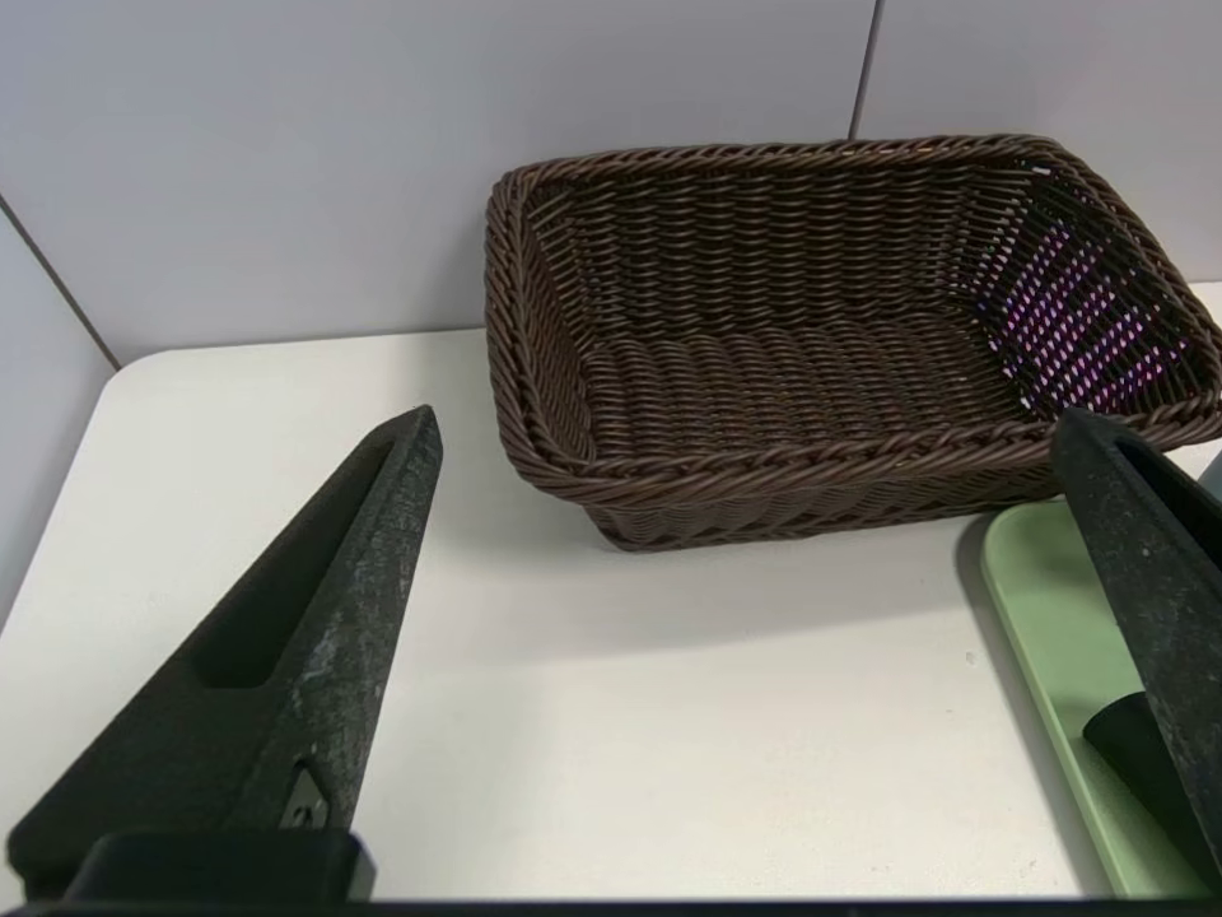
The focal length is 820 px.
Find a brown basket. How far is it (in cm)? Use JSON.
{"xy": [833, 331], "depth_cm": 46.1}
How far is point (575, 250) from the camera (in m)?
0.412
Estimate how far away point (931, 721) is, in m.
0.333
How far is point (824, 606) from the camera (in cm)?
36.4
